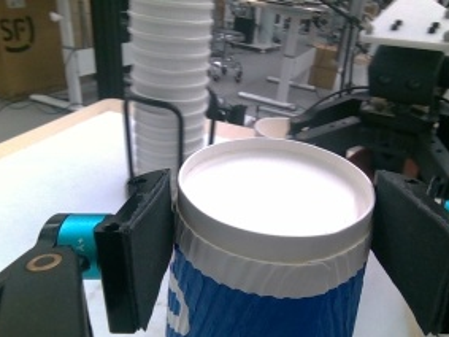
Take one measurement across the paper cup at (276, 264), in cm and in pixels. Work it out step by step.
Actual size ≈ 5.0 cm
Endpoints: (174, 255), (362, 272)
Size in the image = √((362 - 174)² + (272 - 255)²) = 189 px
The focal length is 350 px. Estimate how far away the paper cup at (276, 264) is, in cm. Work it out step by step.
Distance from the camera = focal length × actual size / size in the image = 350 × 5.0 / 189 = 9.3 cm
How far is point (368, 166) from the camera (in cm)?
25.1
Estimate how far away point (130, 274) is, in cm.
7.3
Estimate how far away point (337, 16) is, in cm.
154.1
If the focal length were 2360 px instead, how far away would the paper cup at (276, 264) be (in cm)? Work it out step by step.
Distance from the camera = focal length × actual size / size in the image = 2360 × 5.0 / 189 = 62.4 cm
